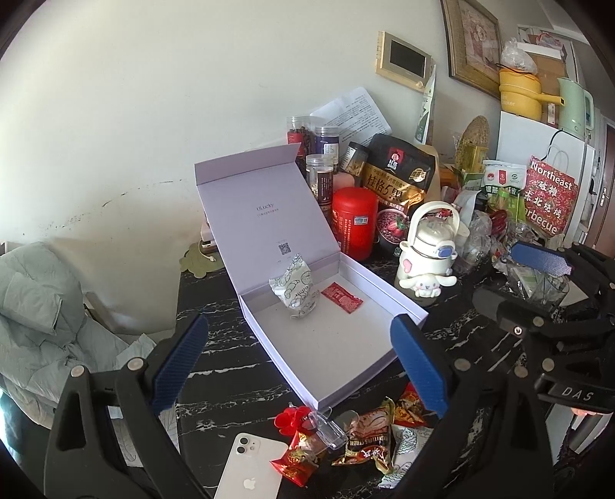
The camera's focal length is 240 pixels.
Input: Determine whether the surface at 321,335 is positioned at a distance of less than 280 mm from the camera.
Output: no
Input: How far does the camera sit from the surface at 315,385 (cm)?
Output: 29.5 cm
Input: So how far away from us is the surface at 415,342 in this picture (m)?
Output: 0.083 m
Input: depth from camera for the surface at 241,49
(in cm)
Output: 40.6 cm
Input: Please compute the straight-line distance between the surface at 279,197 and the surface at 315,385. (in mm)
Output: 349 mm
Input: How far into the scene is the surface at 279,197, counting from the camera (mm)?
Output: 466 mm
